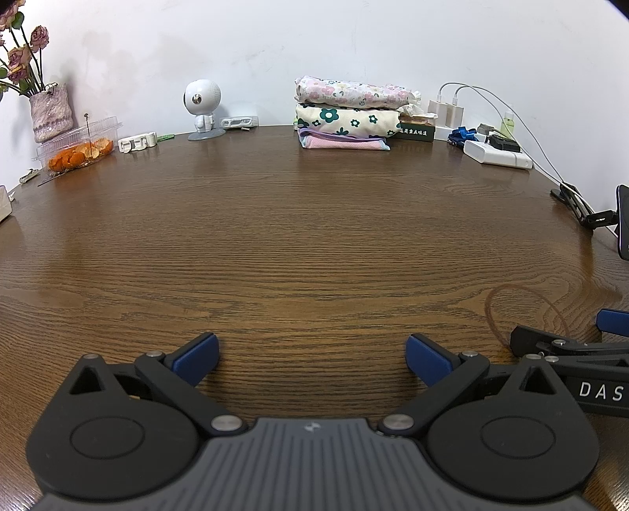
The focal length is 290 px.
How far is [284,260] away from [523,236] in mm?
250

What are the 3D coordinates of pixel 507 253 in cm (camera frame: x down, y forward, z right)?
(-1.1, 22.8, 17.9)

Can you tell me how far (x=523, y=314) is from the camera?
170 millimetres

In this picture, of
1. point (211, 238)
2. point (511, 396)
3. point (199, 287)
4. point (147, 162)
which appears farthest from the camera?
point (147, 162)

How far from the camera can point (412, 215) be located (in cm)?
27.5

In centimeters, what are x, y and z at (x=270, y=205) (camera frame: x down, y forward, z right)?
(-6.0, 28.6, -4.3)

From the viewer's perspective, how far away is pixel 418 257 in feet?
0.722

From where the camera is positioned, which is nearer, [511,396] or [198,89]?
[511,396]

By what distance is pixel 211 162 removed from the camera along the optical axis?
0.405 m

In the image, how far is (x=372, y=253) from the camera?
0.223 meters

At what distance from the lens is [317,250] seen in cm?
22.7

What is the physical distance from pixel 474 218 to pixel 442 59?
500 mm

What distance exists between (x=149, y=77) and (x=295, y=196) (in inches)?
23.59

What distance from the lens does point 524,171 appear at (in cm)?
45.0

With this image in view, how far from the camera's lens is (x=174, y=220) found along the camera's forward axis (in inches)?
10.44

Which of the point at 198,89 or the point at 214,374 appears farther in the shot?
the point at 198,89

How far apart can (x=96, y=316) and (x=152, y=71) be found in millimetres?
674
